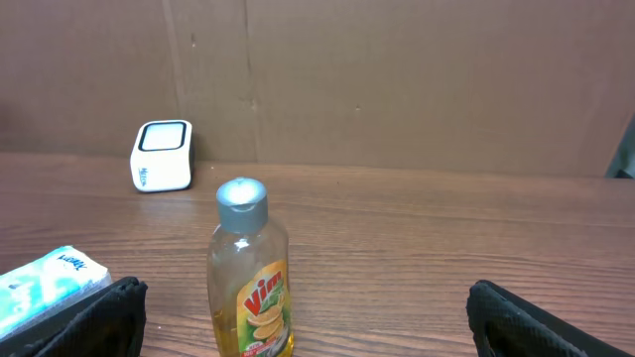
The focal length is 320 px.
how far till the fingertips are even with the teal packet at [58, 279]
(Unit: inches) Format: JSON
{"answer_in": 3}

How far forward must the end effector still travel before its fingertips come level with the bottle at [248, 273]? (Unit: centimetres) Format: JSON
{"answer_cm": 9}

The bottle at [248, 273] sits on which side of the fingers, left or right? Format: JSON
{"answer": "left"}

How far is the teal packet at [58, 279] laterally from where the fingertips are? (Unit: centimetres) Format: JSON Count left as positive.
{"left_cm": 16}

